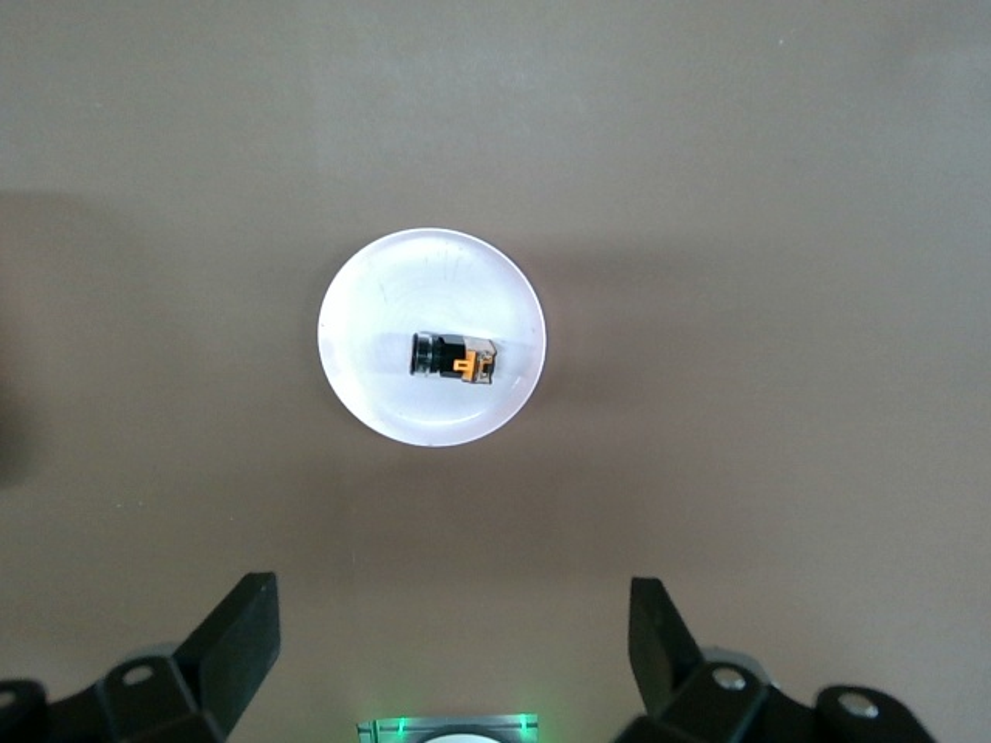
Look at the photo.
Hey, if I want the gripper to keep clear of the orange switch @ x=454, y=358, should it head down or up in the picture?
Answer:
down
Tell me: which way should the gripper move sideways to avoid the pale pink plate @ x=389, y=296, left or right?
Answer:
right
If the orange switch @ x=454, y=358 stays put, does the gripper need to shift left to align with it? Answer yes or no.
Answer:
yes
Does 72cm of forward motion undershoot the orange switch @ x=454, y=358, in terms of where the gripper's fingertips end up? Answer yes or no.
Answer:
no
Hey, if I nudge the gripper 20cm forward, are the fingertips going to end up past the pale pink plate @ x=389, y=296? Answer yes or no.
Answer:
no
